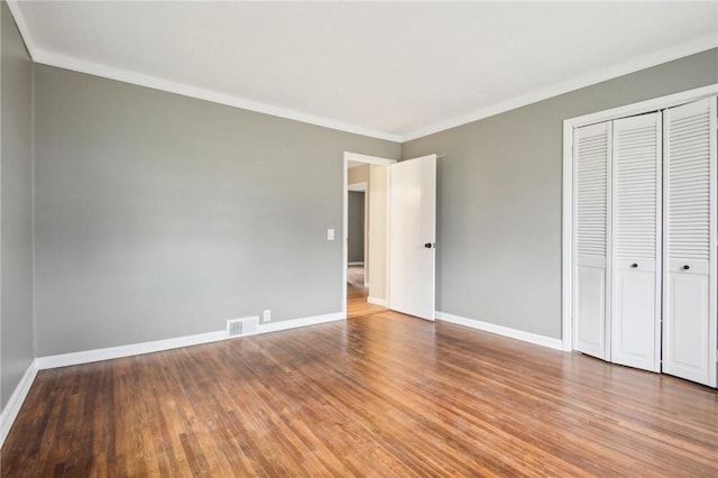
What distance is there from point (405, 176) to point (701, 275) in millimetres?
3302

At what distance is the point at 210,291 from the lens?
3.69m

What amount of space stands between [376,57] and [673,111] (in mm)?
2531

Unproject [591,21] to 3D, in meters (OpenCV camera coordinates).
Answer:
(1.67, -1.56, 2.42)

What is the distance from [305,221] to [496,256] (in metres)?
2.43

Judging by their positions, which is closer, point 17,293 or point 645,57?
point 17,293

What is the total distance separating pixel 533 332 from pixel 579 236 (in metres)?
1.16

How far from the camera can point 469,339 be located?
3.87 meters

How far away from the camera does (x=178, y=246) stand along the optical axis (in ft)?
11.5

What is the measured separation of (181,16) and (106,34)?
29.4 inches

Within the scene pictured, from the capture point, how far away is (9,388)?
2.15 meters

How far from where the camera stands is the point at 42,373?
9.27 ft

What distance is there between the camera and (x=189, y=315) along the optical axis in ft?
11.7

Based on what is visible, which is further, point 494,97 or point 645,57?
point 494,97

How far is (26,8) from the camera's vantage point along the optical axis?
233 cm

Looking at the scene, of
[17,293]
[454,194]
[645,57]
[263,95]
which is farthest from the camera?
[454,194]

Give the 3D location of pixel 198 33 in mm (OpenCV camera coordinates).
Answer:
(-1236, -1580, 2588)

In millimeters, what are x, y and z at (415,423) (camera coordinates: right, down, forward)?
(362, 1178, 2152)

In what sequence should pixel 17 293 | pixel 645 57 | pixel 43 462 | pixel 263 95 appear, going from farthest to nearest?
pixel 263 95, pixel 645 57, pixel 17 293, pixel 43 462

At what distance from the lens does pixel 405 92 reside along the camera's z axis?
3.66 meters

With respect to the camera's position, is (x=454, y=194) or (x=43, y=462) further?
(x=454, y=194)

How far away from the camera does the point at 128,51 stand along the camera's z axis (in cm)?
285

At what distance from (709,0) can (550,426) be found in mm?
2946
